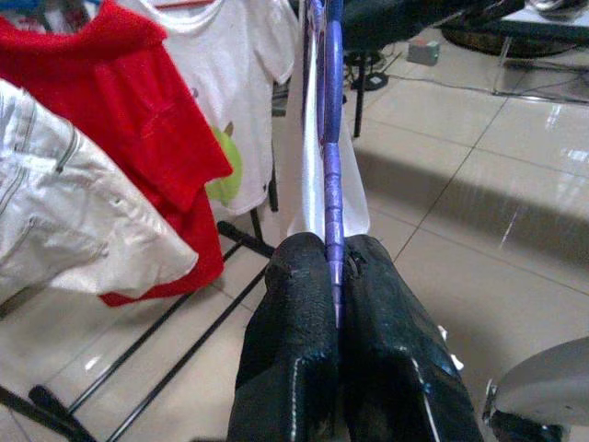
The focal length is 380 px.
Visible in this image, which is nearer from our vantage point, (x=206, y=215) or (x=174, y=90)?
(x=174, y=90)

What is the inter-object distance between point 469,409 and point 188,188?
2.234 feet

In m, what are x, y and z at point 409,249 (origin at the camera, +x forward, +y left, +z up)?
(1.144, -0.340, -0.084)

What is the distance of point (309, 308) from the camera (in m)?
0.063

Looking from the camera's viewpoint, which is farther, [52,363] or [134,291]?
[52,363]

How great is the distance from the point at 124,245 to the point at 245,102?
436mm

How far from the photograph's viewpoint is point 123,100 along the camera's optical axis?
1.879 ft

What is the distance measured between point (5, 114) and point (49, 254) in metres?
0.230

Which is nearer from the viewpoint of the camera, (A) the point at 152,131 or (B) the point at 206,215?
(A) the point at 152,131

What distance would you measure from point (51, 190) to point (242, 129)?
0.490m

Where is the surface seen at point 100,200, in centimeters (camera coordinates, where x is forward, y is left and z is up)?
(53.8, 28.6, 3.1)

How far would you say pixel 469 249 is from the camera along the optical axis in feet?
3.684

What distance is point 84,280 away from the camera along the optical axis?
62.6cm

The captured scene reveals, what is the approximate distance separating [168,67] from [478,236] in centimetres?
99.5

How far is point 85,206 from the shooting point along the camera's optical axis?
53.5cm

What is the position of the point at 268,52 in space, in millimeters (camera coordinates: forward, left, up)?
(817, 67, 370)

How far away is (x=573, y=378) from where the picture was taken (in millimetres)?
420

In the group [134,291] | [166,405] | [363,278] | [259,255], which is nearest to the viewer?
[363,278]

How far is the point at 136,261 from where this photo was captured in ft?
2.086

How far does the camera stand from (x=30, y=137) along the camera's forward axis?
0.436m

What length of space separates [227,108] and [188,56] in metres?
0.135

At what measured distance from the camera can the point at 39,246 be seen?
530 mm

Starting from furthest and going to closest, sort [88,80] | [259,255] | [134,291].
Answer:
[259,255], [134,291], [88,80]
